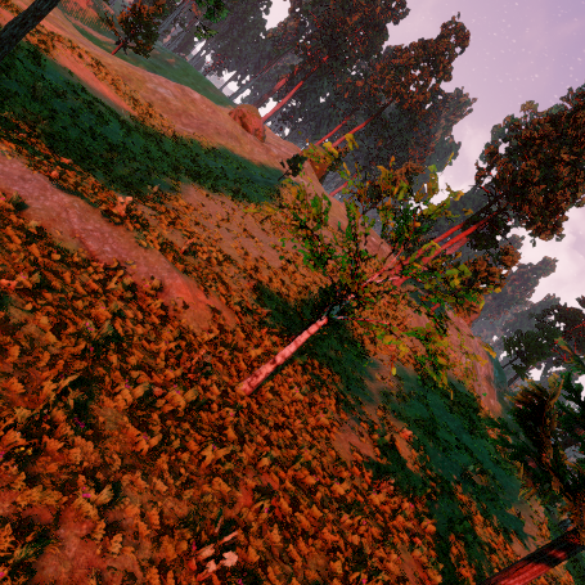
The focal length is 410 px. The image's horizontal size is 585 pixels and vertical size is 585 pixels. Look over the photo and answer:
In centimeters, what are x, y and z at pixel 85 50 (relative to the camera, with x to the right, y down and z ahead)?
(-1507, -1750, 3296)

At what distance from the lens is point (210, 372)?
34.8 ft

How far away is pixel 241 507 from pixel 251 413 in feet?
11.4

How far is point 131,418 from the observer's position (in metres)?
6.92

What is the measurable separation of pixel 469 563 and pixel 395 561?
4.25 m

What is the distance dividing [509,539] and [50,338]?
53.4 ft

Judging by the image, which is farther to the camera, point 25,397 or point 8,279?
point 8,279

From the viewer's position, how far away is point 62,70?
85.3ft

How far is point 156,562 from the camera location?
5.27 metres

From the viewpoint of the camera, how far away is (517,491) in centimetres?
1692

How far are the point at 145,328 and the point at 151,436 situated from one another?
13.6 ft

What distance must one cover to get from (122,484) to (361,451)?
8896 millimetres

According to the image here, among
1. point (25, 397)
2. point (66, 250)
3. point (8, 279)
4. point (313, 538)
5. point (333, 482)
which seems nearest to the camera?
point (25, 397)

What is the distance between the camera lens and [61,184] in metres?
14.0

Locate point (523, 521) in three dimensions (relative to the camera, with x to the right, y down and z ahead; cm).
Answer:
(933, 923, 1528)

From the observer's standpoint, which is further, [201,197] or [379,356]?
[201,197]

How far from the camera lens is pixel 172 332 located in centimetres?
1081

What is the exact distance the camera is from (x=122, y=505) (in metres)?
5.42

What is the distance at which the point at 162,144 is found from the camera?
31828 mm

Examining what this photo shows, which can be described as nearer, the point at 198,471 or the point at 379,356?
the point at 198,471

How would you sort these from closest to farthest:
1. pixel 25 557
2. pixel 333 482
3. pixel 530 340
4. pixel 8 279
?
pixel 25 557, pixel 8 279, pixel 333 482, pixel 530 340

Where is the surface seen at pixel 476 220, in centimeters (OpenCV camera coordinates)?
(1767, -674, 3935)

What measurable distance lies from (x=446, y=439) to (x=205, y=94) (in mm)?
68127
